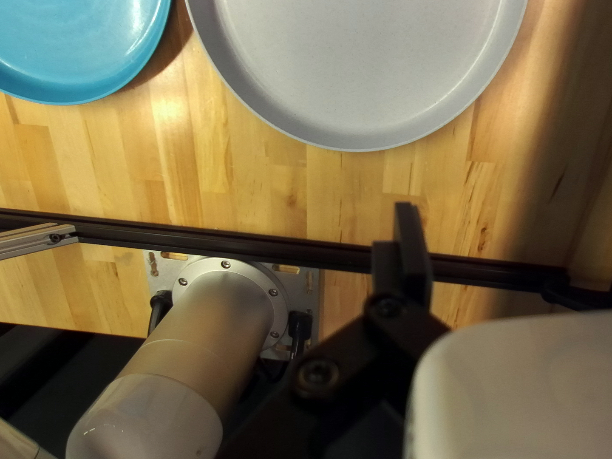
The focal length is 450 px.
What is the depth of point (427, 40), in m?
0.349
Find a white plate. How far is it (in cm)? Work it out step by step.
Position in the image: (357, 72)
Endpoints: (221, 75), (493, 75)
Apparent size = 493 − 221 = 272 px
Actual size ≈ 21.3 cm
Distance from the camera = focal length × actual size ÷ apparent size = 450 × 21.3 ÷ 272 = 35.2 cm
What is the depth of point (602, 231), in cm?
40.9
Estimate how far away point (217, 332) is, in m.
0.381
